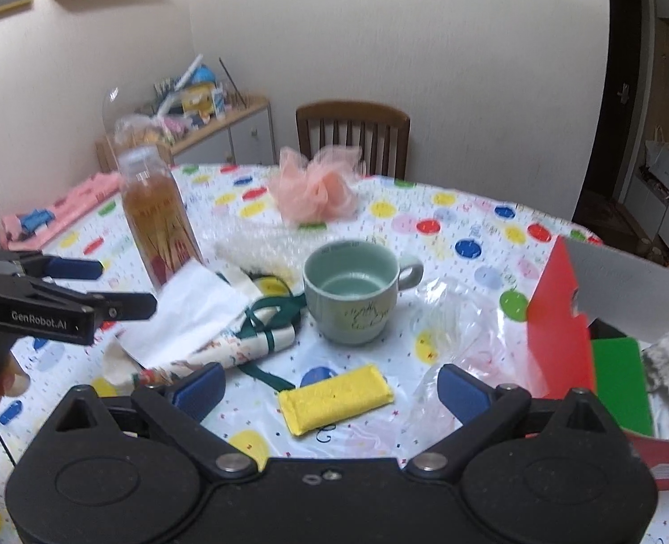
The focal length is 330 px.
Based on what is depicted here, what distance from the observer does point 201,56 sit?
1.05 metres

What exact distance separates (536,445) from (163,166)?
360 mm

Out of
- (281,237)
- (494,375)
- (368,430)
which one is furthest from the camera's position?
(281,237)

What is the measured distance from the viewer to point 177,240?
329 millimetres

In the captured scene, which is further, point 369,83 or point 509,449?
point 369,83

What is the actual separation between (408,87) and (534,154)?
1.707 ft

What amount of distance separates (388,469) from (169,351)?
0.30 meters

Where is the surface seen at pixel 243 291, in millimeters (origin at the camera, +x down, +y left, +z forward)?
(21, 96, 343)

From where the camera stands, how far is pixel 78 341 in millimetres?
135

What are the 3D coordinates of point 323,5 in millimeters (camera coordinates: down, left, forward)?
(-953, 39, 905)

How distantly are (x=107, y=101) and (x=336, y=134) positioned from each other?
83.9cm

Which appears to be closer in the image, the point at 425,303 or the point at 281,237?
the point at 425,303

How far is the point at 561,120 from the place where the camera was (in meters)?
0.90

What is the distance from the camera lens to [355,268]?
33.8 cm

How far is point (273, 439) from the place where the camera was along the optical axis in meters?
0.24

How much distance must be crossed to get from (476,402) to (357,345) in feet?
0.73

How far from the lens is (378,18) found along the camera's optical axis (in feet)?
2.94

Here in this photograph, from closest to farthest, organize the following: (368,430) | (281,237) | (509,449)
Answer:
1. (509,449)
2. (368,430)
3. (281,237)

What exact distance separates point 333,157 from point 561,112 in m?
1.00

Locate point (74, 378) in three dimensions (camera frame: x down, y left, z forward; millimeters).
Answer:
(117, 298, 280)

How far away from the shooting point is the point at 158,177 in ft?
0.96

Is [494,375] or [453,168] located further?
[453,168]

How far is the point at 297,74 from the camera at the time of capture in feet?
3.63
